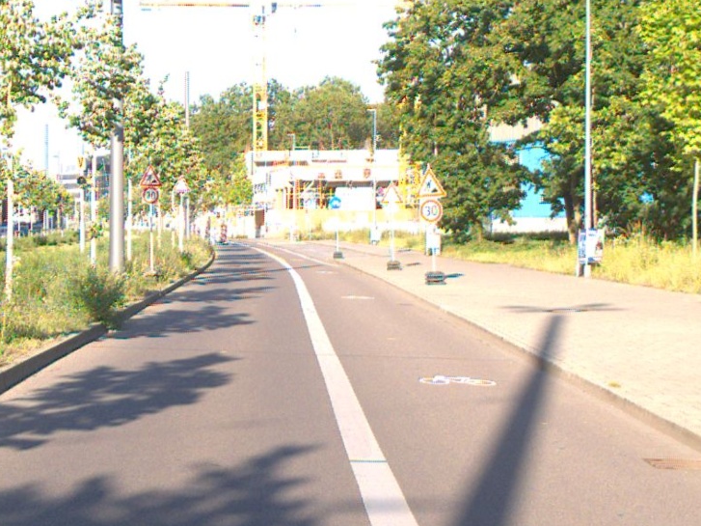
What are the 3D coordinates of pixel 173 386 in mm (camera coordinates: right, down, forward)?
(-1689, 1124, 14769)

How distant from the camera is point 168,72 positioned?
5314 cm

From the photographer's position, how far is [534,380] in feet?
53.7

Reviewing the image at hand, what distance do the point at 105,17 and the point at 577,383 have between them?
70.8 feet

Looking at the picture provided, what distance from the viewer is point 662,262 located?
3868cm

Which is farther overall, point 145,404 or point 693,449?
point 145,404

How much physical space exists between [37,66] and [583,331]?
8.51 metres

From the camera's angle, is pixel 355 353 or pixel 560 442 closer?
pixel 560 442

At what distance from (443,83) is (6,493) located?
205ft

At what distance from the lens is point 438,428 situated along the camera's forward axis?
40.7ft

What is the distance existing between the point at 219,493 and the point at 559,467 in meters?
2.57

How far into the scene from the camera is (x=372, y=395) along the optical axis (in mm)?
14641

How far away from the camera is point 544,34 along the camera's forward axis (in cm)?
5686

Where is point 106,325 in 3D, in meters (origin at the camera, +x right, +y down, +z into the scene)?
(-3.49, 0.86, 22.15)

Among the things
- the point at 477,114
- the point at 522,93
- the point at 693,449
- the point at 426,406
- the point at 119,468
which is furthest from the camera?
the point at 477,114

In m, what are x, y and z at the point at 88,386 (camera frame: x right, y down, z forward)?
(-2.48, 1.12, 14.64)

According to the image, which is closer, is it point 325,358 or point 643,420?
point 643,420

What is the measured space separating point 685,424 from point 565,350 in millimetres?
6555

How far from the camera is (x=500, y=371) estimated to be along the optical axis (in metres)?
17.5

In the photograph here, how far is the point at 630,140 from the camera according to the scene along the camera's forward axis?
164ft

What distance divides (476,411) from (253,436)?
267 centimetres

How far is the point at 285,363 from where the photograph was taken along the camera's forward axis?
57.7ft

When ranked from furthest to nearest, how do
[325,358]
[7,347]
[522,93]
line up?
1. [522,93]
2. [325,358]
3. [7,347]
